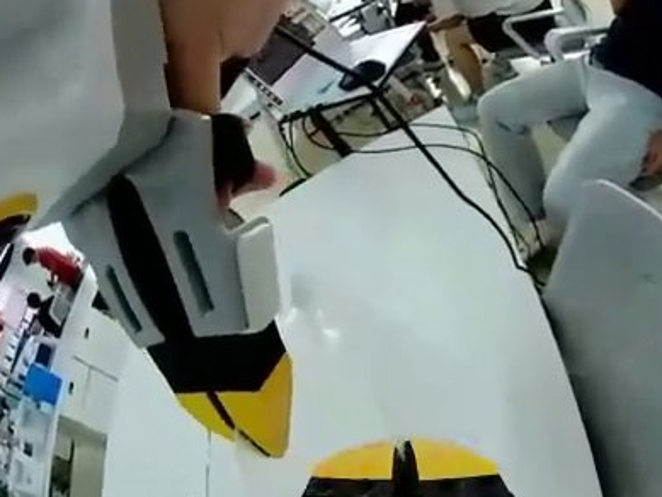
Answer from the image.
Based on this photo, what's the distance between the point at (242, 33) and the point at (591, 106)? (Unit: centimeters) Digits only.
79.3

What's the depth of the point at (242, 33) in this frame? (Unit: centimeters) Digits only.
10.2

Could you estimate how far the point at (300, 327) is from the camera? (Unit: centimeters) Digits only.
56.7

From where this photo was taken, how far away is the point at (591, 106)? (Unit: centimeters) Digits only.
58.6

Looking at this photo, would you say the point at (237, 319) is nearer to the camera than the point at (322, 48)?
Yes.

